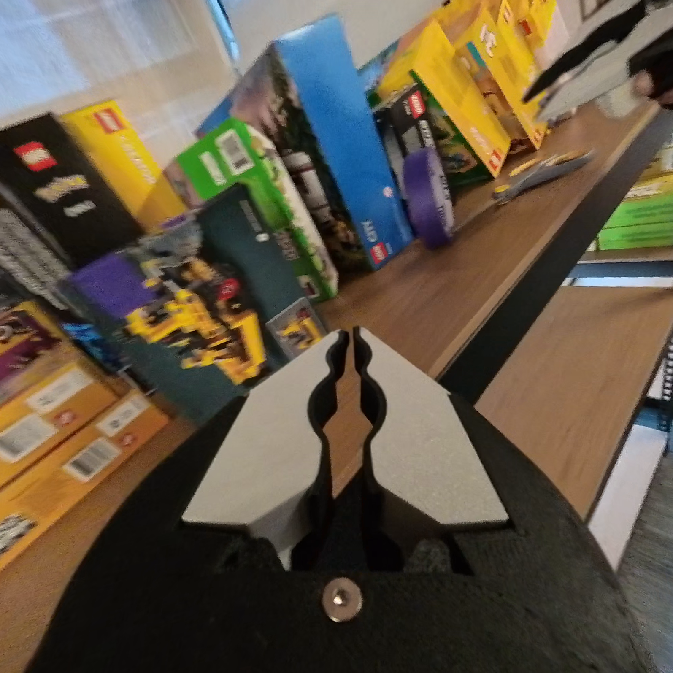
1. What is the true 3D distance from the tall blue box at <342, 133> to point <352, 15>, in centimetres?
34.0
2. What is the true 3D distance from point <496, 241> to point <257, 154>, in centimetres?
23.6
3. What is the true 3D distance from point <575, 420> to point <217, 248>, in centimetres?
76.7
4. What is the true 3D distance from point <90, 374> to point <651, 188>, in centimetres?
141.5
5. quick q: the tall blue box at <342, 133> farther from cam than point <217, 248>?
Yes
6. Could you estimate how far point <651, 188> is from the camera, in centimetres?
99.7
